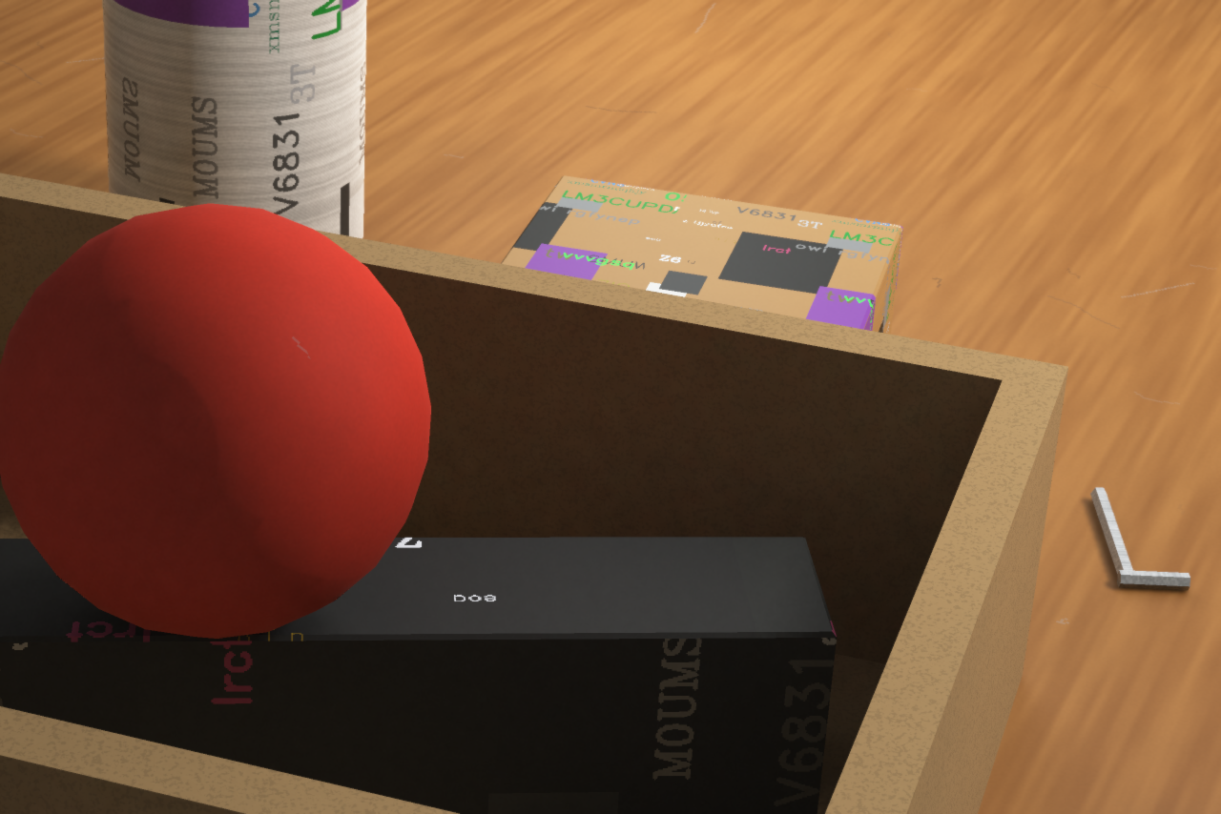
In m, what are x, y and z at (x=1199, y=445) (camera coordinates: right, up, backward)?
(0.149, -0.010, -0.682)

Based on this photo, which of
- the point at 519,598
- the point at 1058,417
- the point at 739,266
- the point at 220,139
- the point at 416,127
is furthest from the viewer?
the point at 416,127

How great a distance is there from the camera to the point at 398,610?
1.643 ft

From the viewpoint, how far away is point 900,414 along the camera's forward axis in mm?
550

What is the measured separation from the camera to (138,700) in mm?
494

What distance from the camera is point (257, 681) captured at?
0.494 m

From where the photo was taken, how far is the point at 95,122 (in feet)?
2.731

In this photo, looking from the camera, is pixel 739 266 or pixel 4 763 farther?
pixel 739 266

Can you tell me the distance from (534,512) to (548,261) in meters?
0.080

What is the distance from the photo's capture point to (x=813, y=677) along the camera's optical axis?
506 mm

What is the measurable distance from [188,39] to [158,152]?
0.035m

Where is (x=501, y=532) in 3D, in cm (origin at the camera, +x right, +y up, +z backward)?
(-2.4, -2.8, -59.2)

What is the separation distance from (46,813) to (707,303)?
0.673 feet

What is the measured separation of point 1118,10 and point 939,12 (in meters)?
0.068

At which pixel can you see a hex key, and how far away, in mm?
(1122,556), 623 mm

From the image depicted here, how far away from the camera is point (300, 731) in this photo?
1.642 feet

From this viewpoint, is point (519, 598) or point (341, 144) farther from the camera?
point (341, 144)

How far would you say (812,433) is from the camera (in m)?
0.558
